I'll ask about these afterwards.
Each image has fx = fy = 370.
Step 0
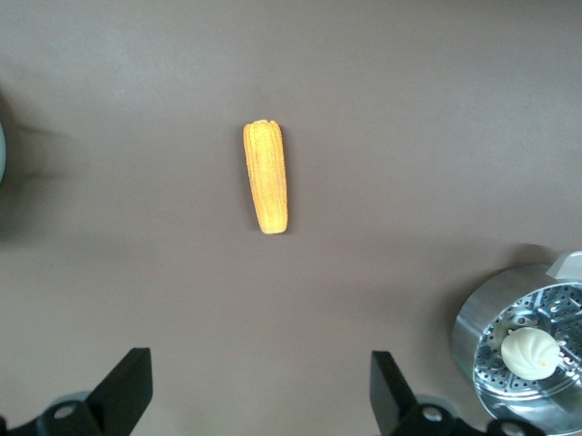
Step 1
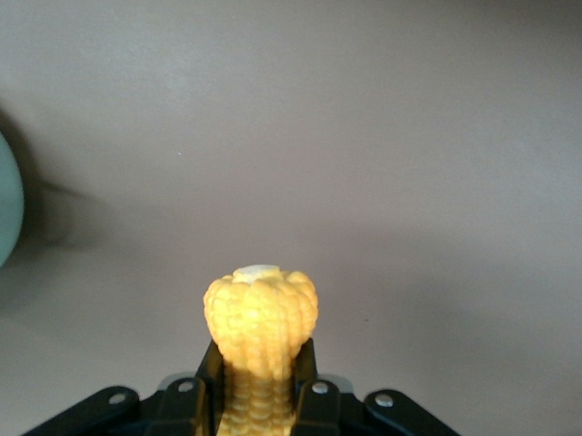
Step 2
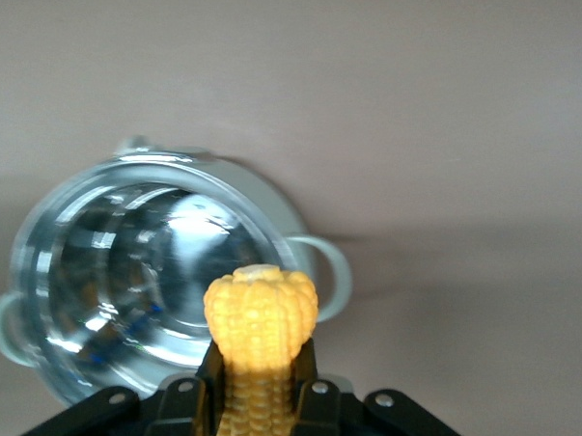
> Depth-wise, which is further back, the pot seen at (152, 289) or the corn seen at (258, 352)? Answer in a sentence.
For the pot seen at (152, 289) versus the corn seen at (258, 352), the deeper object is the pot.
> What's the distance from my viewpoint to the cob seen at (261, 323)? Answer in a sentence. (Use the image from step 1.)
The picture puts the cob seen at (261, 323) at a depth of 0.134 meters.
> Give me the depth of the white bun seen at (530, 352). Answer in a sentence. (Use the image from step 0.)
The z-distance from the camera to the white bun seen at (530, 352) is 0.541 meters.
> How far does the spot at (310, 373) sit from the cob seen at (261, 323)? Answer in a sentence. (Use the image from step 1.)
As the crow flies, the cob seen at (261, 323) to the spot at (310, 373) is 0.024 meters.
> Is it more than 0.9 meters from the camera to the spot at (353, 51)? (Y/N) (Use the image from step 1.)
N
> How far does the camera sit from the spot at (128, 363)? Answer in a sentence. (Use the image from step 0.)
The picture puts the spot at (128, 363) at a depth of 0.132 meters.
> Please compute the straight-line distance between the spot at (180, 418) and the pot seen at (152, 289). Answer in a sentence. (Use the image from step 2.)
distance from the spot at (180, 418) to the pot seen at (152, 289) is roughly 0.314 meters
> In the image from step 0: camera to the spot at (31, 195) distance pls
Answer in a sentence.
Looking through the camera, the spot at (31, 195) is about 0.549 meters away.
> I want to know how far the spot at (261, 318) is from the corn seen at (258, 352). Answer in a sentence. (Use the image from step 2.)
Measured point to point, the spot at (261, 318) and the corn seen at (258, 352) are 0.012 meters apart.
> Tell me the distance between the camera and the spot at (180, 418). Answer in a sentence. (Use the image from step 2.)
From where the picture was taken, the spot at (180, 418) is about 0.100 meters away.
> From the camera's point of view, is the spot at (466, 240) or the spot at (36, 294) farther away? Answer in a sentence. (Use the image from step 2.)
Of the spot at (36, 294) and the spot at (466, 240), the more remote from the camera is the spot at (466, 240).
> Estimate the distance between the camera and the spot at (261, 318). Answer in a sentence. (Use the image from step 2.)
From the lens, the spot at (261, 318) is about 0.135 meters away.
